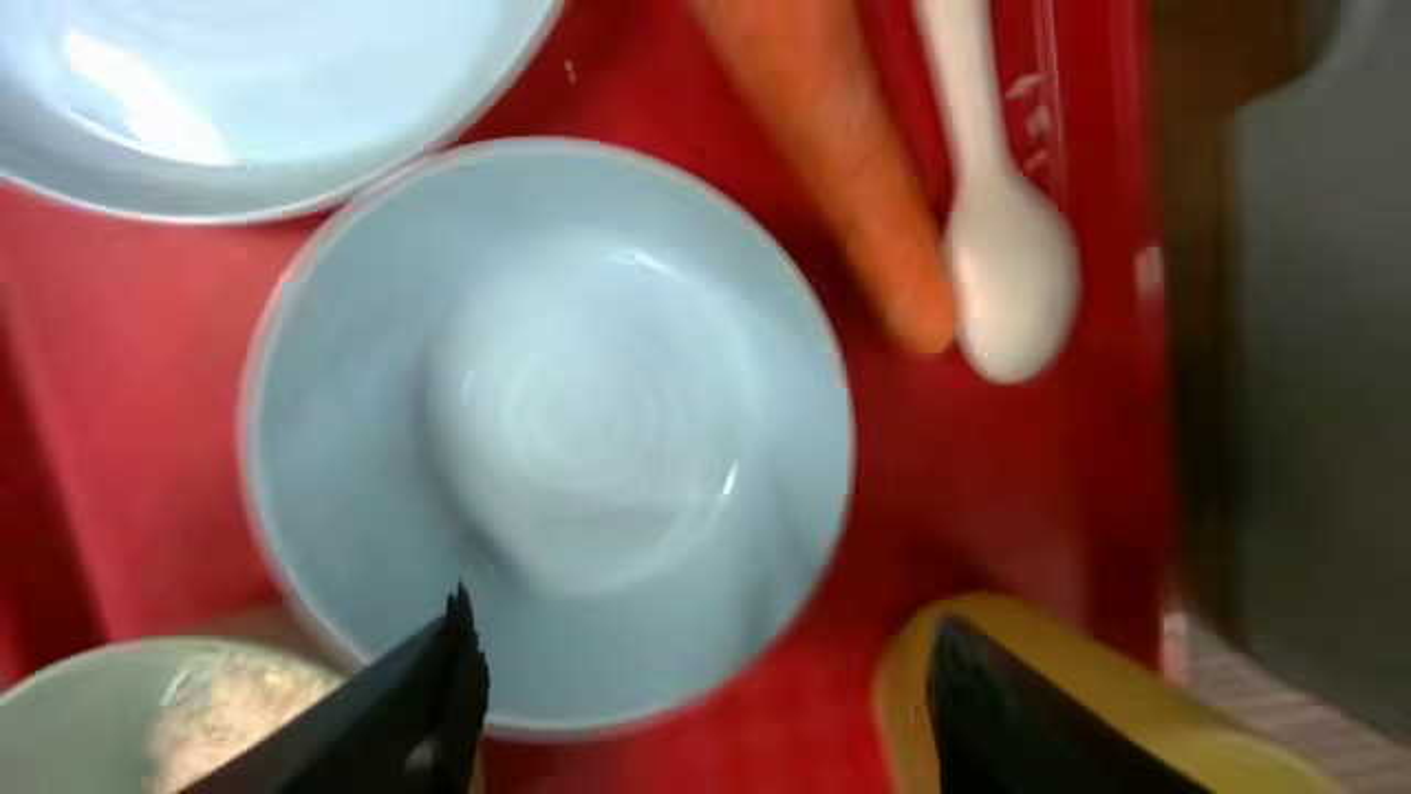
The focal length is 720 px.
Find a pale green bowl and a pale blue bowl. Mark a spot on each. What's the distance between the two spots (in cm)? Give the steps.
Pale green bowl: at (201, 717), depth: about 18.8 cm
Pale blue bowl: at (554, 431), depth: about 18.5 cm
Difference across the image: about 12.2 cm
Depth difference = 18.8 - 18.5 = 0.3 cm
Distance = sqrt(difference across the image^2 + depth difference^2) = sqrt(12.2^2 + 0.3^2) = 12.2 cm
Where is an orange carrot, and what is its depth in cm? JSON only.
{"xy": [827, 155], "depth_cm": 15.9}
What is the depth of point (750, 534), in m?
0.172
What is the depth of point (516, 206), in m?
0.155
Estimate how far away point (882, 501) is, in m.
0.195
